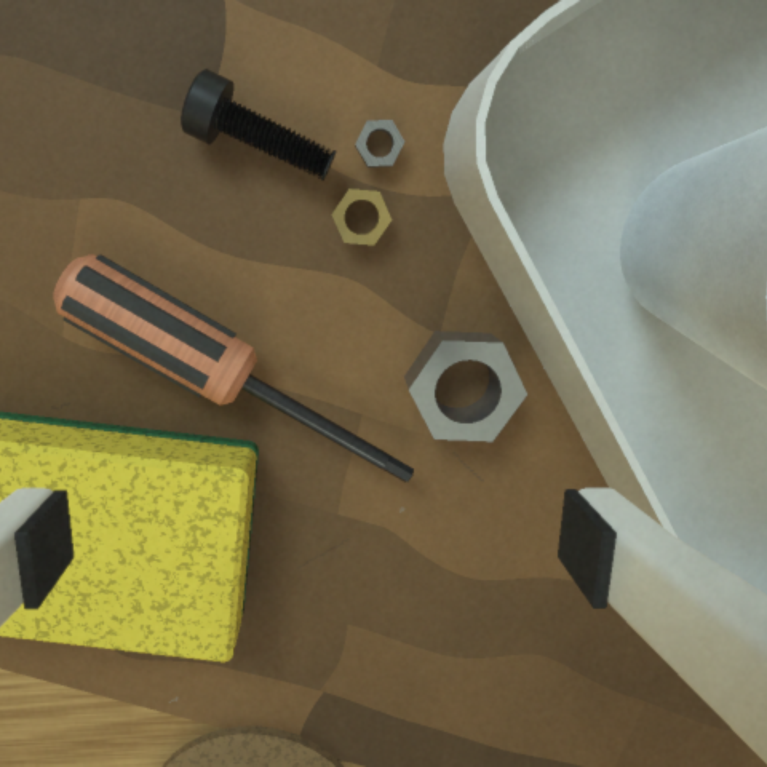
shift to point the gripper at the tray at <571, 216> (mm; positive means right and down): [+79, -57]
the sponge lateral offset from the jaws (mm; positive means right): -61
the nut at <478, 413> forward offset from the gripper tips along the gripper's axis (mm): 86
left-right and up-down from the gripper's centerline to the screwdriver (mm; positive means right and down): [-40, -19]
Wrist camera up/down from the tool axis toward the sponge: down
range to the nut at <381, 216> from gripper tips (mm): 108
